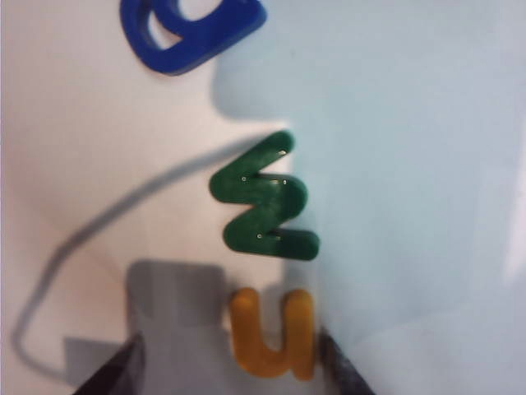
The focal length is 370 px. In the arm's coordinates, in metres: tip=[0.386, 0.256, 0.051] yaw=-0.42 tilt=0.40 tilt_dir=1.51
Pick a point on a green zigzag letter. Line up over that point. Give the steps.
Green zigzag letter: pixel (276, 197)
Going straight down, the gripper lands at: (239, 328)
Error right in the image ≈ 0.011 m
Error up in the image ≈ 0.038 m
Image right, in the arm's axes = (cos(yaw), sin(yaw)) = (cos(-0.42), sin(-0.42)) = (0.913, -0.408)
Image up, in the arm's axes = (-sin(yaw), cos(yaw)) = (0.408, 0.913)
Move = error right × image right + error up × image up = 0.011 × (0.913, -0.408) + 0.038 × (0.408, 0.913) = (0.026, 0.030) m
Goal = tip + move = (0.386, 0.256) + (0.026, 0.030) = (0.412, 0.286) m
Distance to move = √(0.026² + 0.030²) = 0.040 m
Lined up before moving (within 0.02 m)? 0.040 ≥ 0.02, so no
